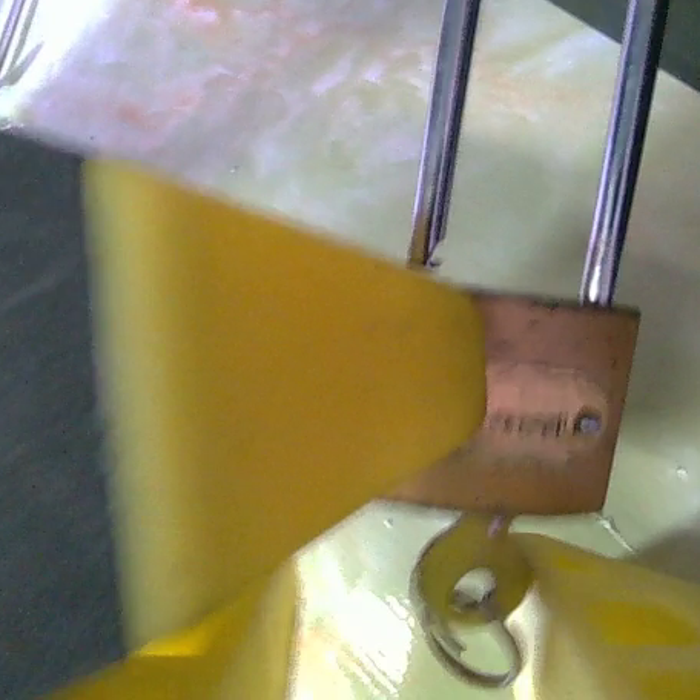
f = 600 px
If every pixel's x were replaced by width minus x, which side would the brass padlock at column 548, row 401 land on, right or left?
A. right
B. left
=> B
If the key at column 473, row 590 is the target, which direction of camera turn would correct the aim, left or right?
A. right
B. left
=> A
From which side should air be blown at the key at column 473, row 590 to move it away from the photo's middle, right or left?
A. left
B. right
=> A
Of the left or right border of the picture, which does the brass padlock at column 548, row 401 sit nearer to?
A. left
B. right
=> B
